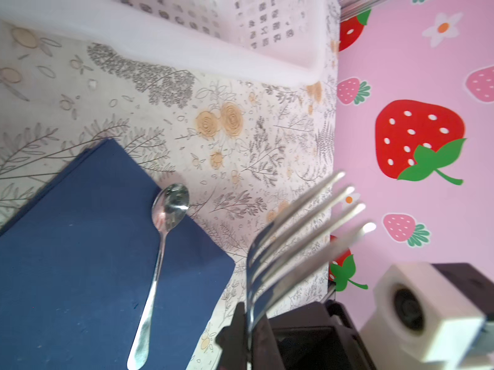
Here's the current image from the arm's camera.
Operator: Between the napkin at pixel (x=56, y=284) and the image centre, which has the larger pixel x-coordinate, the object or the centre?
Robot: The centre
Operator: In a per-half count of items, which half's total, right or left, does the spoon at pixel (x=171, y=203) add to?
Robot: Left
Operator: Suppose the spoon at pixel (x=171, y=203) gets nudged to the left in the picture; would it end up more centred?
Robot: No
